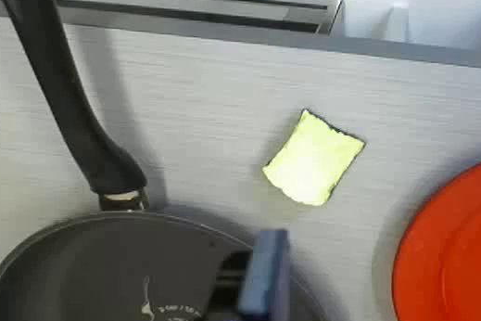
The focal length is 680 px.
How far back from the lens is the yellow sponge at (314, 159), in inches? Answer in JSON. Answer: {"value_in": 20.2}
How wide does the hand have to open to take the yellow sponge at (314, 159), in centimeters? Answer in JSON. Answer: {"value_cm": 5.1}
